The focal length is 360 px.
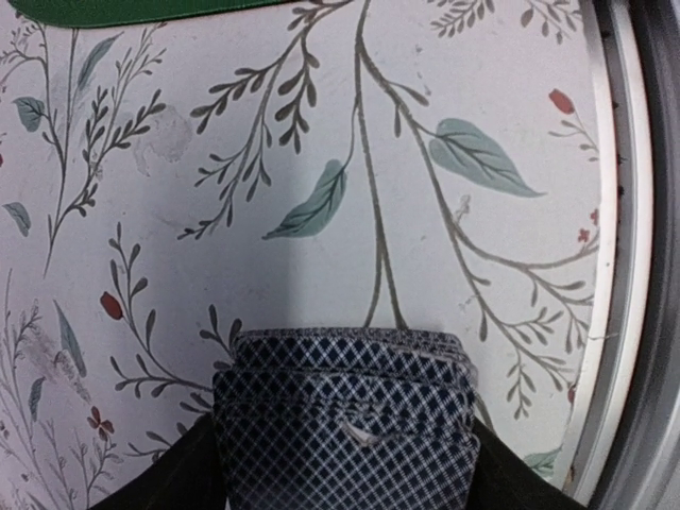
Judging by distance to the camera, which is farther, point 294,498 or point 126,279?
point 126,279

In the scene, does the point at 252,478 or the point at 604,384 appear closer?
the point at 252,478

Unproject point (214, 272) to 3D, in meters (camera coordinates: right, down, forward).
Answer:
(-0.036, 0.006, 0.100)

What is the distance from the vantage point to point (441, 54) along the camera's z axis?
0.286 ft

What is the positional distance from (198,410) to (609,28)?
21.1cm

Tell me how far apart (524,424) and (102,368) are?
14.5 centimetres

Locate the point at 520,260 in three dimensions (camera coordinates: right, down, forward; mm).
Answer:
(49, 3, 89)

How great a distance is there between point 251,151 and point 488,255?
70 millimetres

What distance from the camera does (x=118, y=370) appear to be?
0.356 feet

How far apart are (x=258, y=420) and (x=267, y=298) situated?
3.5 centimetres

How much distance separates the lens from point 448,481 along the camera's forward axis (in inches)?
2.70

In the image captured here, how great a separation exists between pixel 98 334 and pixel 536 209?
0.482ft

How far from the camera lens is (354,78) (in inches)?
3.59

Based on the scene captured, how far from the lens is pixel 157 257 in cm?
10.3

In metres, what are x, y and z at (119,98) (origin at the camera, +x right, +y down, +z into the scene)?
(-0.075, -0.052, 0.101)

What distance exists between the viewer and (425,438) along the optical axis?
2.74 inches

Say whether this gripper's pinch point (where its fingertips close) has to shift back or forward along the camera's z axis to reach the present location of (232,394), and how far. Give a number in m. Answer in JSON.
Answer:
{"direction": "back", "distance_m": 0.017}

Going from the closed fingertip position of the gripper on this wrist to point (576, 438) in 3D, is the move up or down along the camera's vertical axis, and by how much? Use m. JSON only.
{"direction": "down", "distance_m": 0.021}

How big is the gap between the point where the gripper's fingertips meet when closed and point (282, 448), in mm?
25

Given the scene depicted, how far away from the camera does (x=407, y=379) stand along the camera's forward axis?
0.237ft

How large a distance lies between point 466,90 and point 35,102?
6.54 inches

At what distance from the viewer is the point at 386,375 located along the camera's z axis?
0.07 meters

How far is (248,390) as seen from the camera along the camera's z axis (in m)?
0.08

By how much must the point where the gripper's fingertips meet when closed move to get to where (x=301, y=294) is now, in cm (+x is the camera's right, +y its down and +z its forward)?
(-1.0, -4.0, 0.3)
